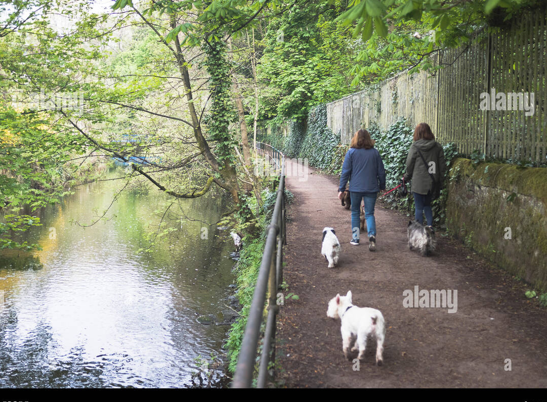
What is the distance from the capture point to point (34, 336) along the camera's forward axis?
12065 mm

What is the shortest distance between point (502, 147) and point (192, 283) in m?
11.1

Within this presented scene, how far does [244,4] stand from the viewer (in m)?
6.67

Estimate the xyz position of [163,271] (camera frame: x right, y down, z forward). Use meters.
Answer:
(-3.99, 2.57, 16.87)

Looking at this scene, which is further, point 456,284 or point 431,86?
point 431,86

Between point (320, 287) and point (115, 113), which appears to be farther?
point (115, 113)

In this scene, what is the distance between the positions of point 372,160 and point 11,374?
901 cm

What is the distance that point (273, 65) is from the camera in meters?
30.0

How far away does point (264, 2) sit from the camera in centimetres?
646

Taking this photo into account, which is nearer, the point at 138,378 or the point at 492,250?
the point at 492,250

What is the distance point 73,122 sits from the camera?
13073 millimetres

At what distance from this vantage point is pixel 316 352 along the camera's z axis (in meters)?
4.14

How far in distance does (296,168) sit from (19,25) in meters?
15.0

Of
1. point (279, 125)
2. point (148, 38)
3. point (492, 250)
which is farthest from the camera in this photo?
point (279, 125)

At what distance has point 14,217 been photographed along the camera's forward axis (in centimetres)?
1220

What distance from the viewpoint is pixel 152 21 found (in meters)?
13.9

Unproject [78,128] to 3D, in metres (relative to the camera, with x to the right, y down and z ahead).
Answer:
(-5.42, -2.03, 12.87)

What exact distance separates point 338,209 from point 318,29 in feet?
64.6

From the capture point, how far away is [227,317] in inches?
464

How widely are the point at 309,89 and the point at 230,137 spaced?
14.0 metres

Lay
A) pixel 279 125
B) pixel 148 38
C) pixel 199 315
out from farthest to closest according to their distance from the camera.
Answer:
pixel 279 125, pixel 148 38, pixel 199 315

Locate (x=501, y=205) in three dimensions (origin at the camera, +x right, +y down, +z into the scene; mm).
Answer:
(3148, 56, 6316)
